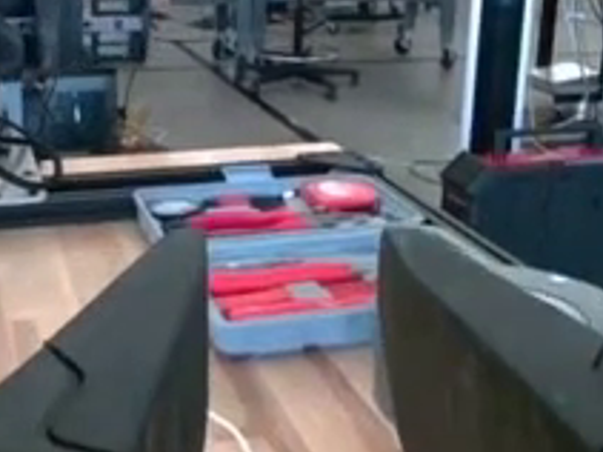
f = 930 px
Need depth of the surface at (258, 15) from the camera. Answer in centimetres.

494.7 cm

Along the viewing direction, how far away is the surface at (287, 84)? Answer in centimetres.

486.3 cm

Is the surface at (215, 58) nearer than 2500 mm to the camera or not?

no

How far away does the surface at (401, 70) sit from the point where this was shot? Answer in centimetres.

524.4 cm

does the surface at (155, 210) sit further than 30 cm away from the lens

yes

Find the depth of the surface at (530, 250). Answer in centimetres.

242.2 cm

